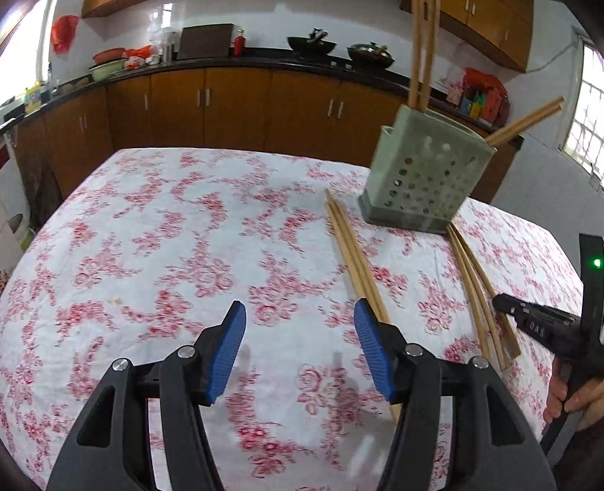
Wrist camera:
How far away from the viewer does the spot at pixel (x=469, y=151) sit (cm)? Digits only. 20
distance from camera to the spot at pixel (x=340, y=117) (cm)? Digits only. 122
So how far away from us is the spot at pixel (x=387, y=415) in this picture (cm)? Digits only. 13
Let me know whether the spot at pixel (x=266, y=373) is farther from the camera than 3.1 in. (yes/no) Yes.
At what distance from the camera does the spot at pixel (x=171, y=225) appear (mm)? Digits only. 219
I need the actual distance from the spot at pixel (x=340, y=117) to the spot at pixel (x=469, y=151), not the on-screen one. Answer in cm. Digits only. 120
